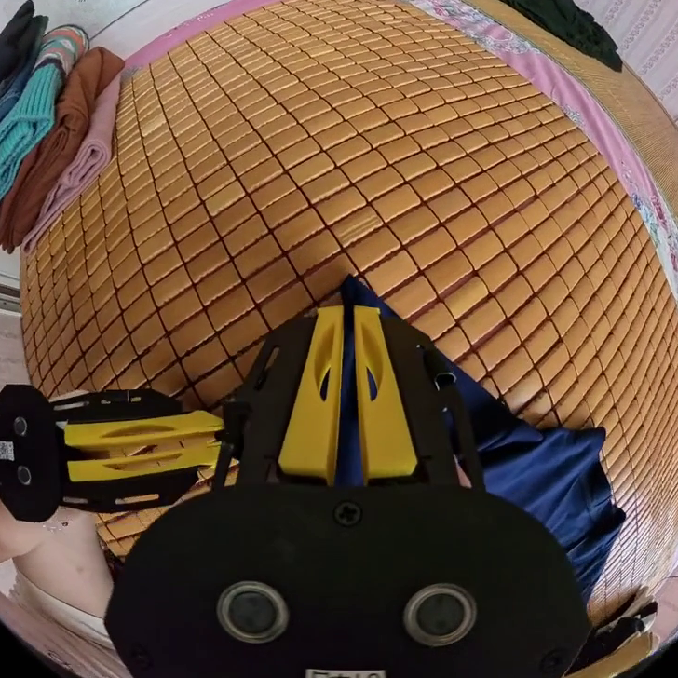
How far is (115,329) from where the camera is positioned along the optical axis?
0.639 feet

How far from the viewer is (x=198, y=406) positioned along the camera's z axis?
0.617ft

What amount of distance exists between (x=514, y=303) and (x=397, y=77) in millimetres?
284

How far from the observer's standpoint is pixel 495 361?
0.18 meters

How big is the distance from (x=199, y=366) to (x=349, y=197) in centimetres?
18.2

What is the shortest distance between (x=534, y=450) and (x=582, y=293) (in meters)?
0.16

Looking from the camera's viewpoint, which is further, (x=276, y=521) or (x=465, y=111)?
(x=465, y=111)

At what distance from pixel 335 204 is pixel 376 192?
0.119 feet

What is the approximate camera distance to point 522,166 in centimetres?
19.0

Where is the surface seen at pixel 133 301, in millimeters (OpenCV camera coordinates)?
(-189, -29, 195)

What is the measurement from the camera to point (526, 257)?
0.19 meters

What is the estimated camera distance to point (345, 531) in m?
0.04

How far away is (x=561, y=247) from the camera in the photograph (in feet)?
0.61

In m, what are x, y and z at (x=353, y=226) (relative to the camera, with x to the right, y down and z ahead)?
(0.011, -0.087, 0.191)

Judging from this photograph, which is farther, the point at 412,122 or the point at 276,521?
the point at 412,122

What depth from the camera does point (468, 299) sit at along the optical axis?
18.7 cm

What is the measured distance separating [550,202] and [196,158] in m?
0.37

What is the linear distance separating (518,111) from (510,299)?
10.20 inches

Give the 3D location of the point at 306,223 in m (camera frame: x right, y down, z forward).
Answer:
(-0.026, -0.091, 0.193)

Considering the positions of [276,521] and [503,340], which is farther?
[503,340]

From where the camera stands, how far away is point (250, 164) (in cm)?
19.8
